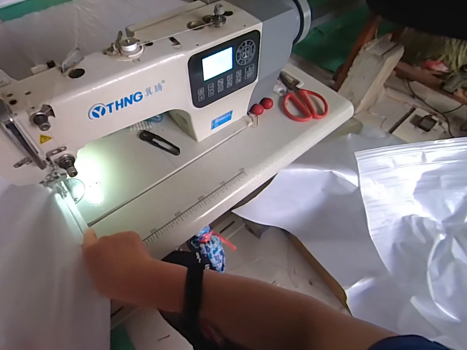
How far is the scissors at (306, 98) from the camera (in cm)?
67.0
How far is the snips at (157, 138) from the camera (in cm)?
58.5
